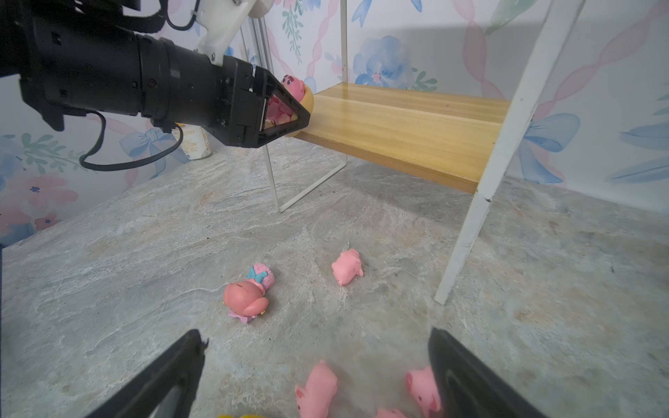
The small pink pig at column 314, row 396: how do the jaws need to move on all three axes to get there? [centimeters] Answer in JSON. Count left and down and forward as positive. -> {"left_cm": 0.5, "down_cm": 13.4, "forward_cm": 4.9}
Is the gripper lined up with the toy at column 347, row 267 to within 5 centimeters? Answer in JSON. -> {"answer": false}
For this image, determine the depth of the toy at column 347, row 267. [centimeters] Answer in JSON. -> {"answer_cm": 29.8}
